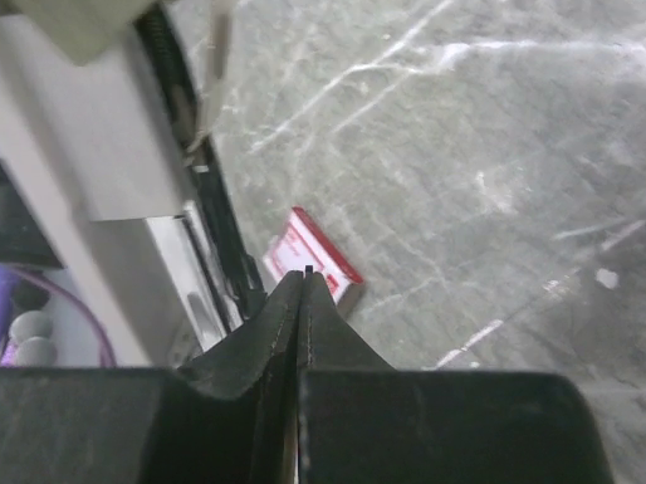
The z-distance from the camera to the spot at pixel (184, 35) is 0.467 m.
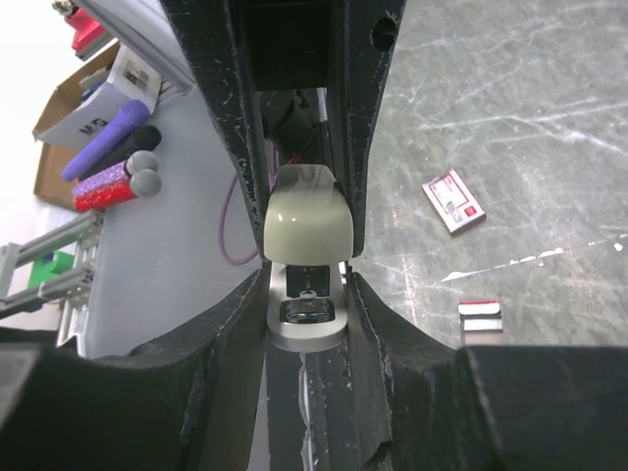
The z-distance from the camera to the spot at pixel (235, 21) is 0.110 m.
